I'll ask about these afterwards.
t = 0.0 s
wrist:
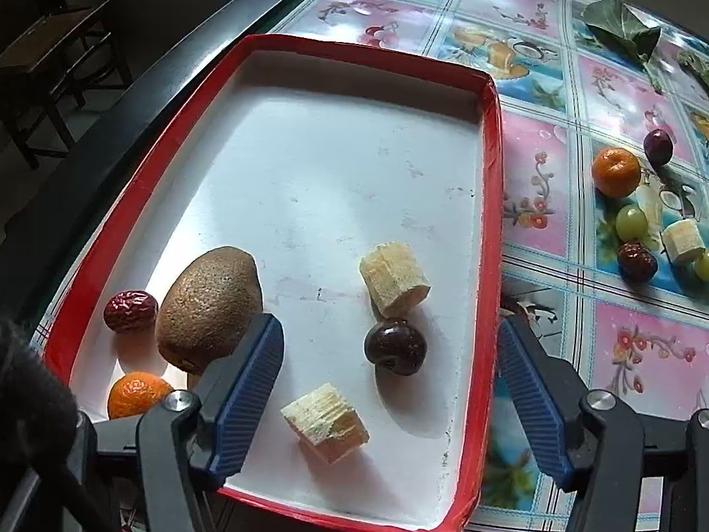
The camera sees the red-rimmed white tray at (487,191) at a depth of 0.234 m.
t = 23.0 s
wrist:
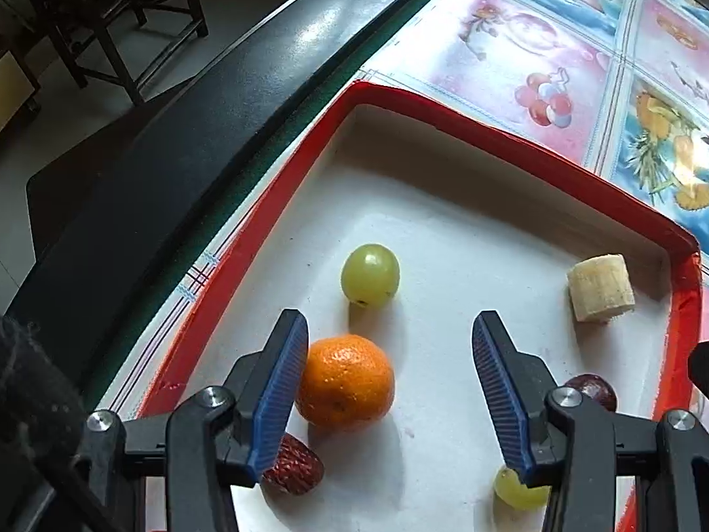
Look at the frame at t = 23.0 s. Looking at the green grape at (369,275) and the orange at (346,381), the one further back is the green grape.
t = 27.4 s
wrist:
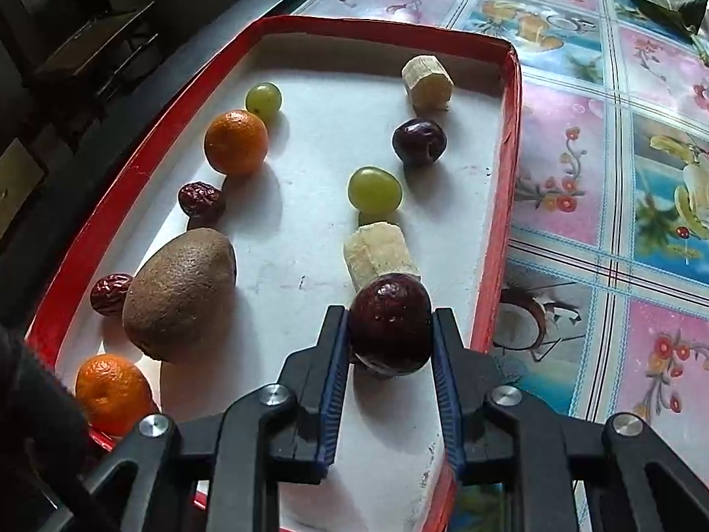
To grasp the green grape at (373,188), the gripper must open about 0.026 m.
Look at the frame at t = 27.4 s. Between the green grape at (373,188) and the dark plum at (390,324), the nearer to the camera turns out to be the dark plum.
